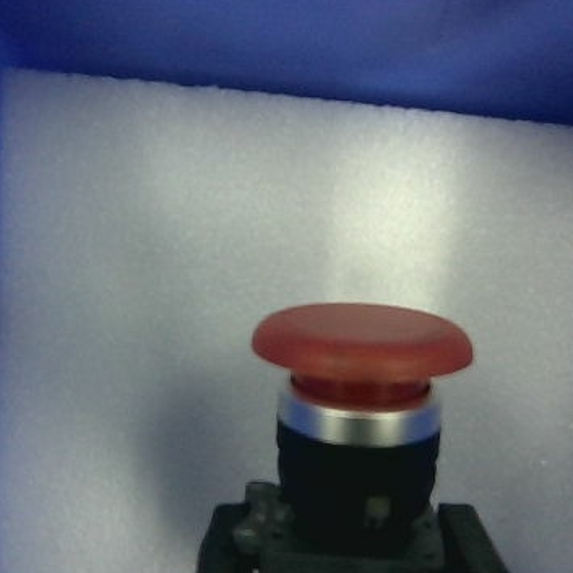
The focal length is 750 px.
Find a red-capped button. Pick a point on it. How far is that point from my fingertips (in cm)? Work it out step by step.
Where the fingertips would meet: at (342, 551), depth ≈ 16.0 cm
Red-capped button: at (372, 356), depth ≈ 13.0 cm
Forward = object depth − fingertip depth = 13.0 − 16.0 = -3.0 cm
Right of the fingertips ≈ 0.3 cm
Down from the fingertips ≈ -4.4 cm
Straight-line distance = √(forward² + right² + down²) = √((-3.0)² + 0.3² + (-4.4)²) = 5.3 cm
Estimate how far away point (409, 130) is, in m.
0.159
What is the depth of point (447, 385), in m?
0.167
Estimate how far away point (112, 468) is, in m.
0.172
